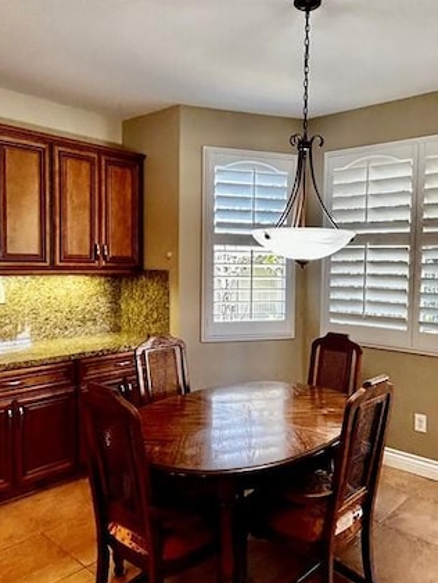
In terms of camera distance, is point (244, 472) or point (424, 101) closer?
point (244, 472)

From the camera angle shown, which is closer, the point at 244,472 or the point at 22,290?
the point at 244,472

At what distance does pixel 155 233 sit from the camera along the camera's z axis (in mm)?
3909

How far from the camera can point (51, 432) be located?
10.8ft

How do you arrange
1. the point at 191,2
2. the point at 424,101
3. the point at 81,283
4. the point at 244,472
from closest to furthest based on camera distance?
the point at 244,472 < the point at 191,2 < the point at 424,101 < the point at 81,283

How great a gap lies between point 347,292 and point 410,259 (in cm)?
57

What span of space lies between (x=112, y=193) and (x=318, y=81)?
176 centimetres

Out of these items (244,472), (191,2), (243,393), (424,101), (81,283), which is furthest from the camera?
(81,283)

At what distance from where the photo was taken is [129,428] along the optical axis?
1.74m

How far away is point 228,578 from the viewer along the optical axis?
188cm

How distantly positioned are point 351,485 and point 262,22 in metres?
2.18

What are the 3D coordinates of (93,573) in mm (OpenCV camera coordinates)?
(-602, 1384, 2411)

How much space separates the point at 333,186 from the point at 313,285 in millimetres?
813

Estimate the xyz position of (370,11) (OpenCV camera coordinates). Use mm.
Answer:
(710, -1294, 2179)

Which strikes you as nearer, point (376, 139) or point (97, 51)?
point (97, 51)

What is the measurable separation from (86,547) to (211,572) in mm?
711

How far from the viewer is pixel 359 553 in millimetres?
2554

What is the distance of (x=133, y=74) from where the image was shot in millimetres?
3089

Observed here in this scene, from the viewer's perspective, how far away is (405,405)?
135 inches

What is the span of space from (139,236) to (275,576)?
8.75 feet

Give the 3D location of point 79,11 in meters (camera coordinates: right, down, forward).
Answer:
(-0.64, -1.32, 2.32)

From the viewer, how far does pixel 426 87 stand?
10.3ft

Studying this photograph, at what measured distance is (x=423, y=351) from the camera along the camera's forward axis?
10.8ft
